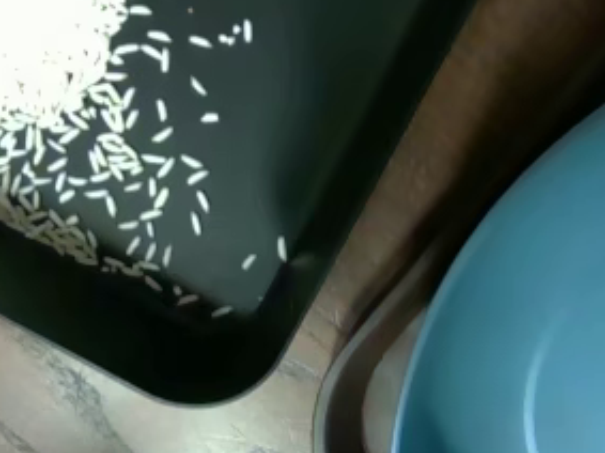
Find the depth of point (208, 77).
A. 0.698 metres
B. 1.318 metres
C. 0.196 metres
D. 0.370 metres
C
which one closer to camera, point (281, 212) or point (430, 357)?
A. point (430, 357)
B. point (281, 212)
A
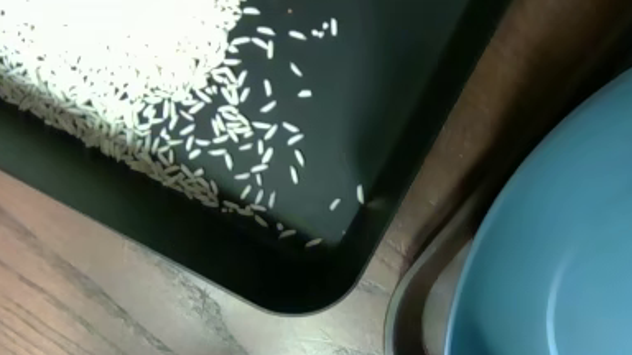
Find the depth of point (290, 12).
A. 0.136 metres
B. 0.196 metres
B
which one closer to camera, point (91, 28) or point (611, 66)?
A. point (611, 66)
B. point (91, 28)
A
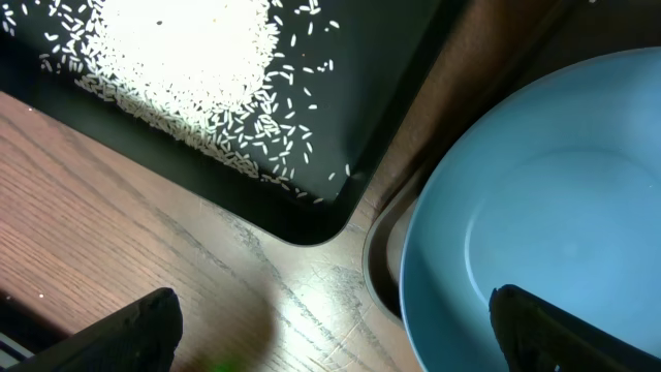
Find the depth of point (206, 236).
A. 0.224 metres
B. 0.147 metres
A
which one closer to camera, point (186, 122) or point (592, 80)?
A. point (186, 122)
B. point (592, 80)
B
